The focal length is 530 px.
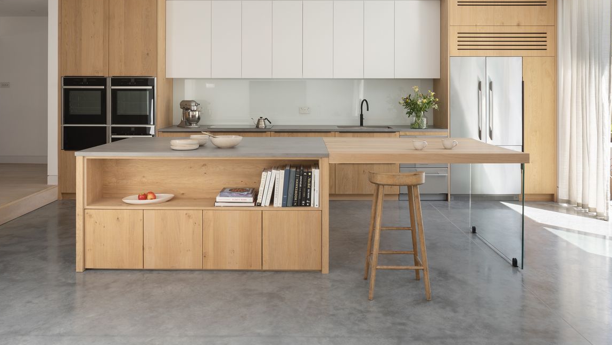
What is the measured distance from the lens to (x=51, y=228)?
481 centimetres

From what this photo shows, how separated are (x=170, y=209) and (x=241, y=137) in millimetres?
750

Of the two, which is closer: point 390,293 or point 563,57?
point 390,293

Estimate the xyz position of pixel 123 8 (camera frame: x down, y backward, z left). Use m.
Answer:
(-1.90, -6.15, 2.12)

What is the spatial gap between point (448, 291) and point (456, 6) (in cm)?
408

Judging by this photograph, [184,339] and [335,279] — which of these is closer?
[184,339]

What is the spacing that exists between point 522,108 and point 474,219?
6.75 feet

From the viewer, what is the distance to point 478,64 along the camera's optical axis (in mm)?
6192

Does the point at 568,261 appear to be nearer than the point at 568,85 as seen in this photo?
Yes

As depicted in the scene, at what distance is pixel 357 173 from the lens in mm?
6272

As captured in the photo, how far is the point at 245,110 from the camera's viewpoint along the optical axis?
23.0 feet

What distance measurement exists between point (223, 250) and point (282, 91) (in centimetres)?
380

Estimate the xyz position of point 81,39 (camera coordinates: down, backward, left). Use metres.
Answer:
(-1.55, -6.17, 2.62)

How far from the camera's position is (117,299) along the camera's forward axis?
3027 mm

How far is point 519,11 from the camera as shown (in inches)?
242

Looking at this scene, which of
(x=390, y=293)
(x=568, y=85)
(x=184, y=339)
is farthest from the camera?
(x=568, y=85)

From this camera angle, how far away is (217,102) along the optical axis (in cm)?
698

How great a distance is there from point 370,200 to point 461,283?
10.2 feet

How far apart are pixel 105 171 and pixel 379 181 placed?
2.02m

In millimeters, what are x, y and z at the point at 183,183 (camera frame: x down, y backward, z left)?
(77, -3881, 895)

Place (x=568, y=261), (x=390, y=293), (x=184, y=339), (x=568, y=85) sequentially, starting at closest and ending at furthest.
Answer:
(x=184, y=339) < (x=390, y=293) < (x=568, y=261) < (x=568, y=85)

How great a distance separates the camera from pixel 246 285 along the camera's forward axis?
3.29m

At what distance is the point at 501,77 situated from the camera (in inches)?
242
